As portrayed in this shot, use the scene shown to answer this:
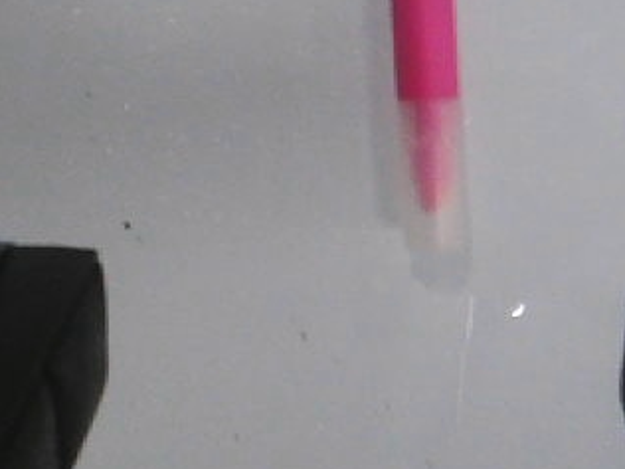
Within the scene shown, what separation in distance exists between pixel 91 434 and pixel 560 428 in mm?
116

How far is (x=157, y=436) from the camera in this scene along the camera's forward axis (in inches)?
10.08

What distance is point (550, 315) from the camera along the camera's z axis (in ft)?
0.80

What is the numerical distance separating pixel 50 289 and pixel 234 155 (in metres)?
0.14

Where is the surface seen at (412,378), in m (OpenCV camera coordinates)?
(0.025, 0.036, 0.248)

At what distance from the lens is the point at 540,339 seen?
24.3 centimetres

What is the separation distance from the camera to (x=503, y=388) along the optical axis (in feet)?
0.81

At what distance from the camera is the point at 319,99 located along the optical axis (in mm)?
242

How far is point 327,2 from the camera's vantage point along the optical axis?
23.9 centimetres

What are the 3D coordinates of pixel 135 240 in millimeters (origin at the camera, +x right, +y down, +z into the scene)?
(-44, 1, 251)

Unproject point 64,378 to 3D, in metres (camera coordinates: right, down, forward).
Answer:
(-0.024, 0.014, 0.099)

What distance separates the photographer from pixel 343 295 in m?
0.25

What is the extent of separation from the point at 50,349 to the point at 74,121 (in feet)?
0.54

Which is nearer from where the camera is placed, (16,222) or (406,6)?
(406,6)

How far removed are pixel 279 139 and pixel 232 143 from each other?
0.48 inches

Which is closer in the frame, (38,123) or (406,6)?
(406,6)

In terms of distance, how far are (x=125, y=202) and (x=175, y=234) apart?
0.01 metres

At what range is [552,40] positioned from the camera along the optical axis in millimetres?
234

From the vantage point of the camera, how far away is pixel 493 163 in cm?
24.0

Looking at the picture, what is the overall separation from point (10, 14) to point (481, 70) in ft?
0.39
